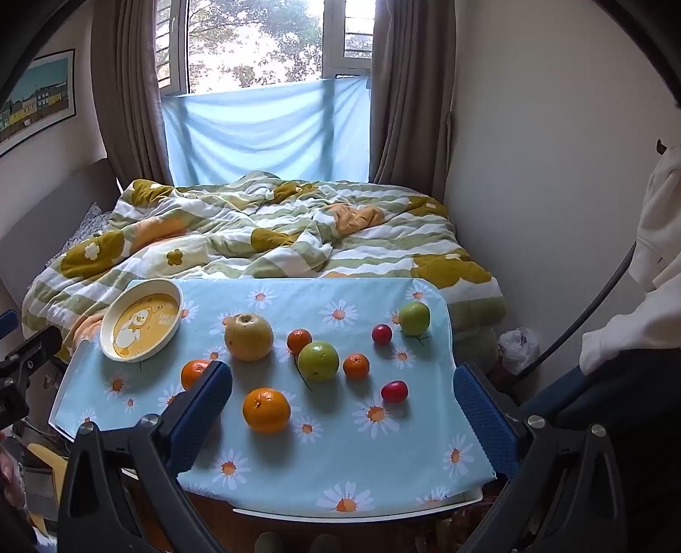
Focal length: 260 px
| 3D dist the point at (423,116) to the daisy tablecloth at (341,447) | 150.0 cm |
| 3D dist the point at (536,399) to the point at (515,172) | 77.1 cm |
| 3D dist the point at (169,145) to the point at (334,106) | 107.0 cm |
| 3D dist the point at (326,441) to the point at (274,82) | 168.6 cm |
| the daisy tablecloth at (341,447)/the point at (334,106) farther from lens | the point at (334,106) |
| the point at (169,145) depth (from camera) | 128.2 cm |
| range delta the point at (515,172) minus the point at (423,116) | -47.0 cm |
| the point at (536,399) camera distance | 30.5 cm |
